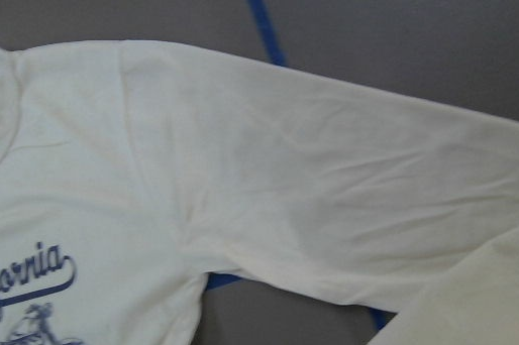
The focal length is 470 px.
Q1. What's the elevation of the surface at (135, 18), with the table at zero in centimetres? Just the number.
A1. 0.0

